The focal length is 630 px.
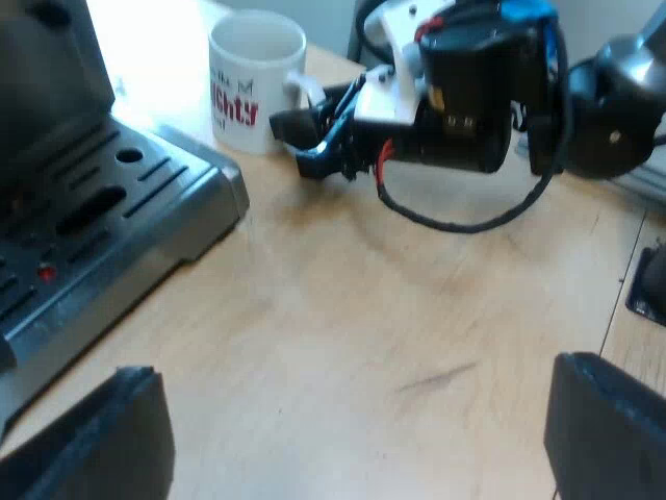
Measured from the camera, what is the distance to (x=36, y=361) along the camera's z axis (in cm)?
35.8

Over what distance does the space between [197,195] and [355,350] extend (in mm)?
156

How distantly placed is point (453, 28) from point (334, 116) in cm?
12.8

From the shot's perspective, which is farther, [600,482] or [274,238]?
[274,238]

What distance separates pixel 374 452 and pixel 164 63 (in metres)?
0.446

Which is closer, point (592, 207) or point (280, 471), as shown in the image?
point (280, 471)

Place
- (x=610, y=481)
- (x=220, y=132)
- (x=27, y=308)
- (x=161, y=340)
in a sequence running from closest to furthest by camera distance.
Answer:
1. (x=610, y=481)
2. (x=27, y=308)
3. (x=161, y=340)
4. (x=220, y=132)

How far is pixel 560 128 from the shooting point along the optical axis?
394 mm

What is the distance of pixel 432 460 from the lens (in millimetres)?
398

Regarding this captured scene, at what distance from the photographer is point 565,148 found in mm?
398

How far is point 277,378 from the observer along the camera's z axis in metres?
0.421

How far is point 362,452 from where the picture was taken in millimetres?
395

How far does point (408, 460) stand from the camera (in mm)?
395

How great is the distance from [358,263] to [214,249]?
11.2cm

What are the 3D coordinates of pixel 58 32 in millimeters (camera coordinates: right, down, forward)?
(-187, -155, 422)

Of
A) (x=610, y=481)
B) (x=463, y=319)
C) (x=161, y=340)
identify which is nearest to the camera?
(x=610, y=481)

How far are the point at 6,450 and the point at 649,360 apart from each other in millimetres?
436

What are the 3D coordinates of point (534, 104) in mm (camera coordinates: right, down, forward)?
(117, -98, 386)

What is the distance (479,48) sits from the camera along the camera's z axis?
362 millimetres

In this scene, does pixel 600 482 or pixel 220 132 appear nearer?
pixel 600 482

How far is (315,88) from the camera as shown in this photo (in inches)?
19.91

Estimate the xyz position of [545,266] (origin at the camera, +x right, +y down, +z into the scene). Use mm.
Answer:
(168, 0, 522)

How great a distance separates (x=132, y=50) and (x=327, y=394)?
429 millimetres
